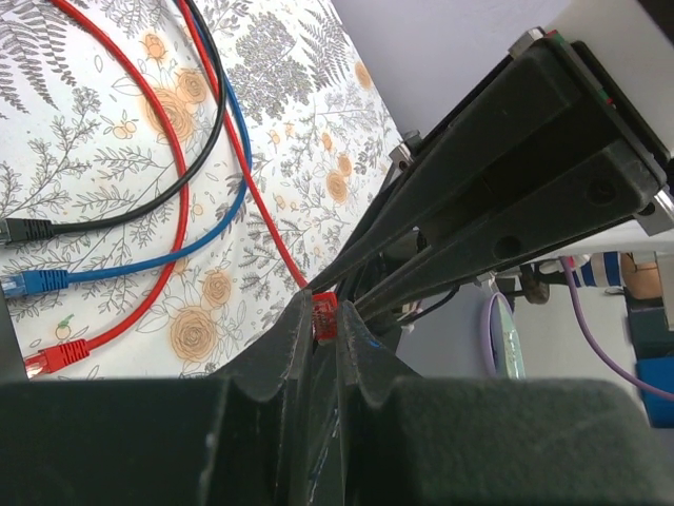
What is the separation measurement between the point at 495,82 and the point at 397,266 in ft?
1.288

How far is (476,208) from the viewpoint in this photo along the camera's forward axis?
15.5cm

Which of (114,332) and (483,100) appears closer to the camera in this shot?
(483,100)

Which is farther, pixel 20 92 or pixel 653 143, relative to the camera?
pixel 20 92

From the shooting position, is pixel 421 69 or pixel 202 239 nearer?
pixel 202 239

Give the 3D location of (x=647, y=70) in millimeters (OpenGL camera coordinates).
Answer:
(93, 54, -119)

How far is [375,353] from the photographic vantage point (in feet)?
0.299

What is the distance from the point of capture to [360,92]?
59.3 cm

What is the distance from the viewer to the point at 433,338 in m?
0.630

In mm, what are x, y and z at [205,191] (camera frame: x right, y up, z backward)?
(-101, 54, -340)

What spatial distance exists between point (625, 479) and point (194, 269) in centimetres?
31.5

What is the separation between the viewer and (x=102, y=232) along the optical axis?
26.7cm

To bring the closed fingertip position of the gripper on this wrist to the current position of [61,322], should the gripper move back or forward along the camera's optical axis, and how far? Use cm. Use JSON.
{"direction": "forward", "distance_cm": 8.9}

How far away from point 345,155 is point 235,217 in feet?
0.714

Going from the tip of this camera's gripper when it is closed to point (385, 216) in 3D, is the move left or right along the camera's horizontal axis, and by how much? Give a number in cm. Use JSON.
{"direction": "right", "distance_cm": 2.3}

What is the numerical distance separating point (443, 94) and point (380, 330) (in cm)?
40.4

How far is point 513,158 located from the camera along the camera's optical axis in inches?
5.70

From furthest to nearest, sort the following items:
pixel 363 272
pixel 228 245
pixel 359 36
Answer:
1. pixel 359 36
2. pixel 363 272
3. pixel 228 245

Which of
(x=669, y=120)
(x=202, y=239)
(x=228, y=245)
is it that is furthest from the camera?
(x=228, y=245)

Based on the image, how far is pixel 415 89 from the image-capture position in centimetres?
66.8

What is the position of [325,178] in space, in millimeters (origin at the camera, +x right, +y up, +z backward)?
(-3, 91, -482)

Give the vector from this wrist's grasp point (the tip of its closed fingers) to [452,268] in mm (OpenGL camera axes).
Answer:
(47, 14, -2)

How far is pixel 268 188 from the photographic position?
401 mm

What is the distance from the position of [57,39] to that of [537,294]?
6.384 ft

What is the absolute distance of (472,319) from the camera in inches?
30.69

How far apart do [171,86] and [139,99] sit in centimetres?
3.5

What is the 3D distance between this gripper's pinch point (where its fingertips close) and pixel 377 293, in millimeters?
23
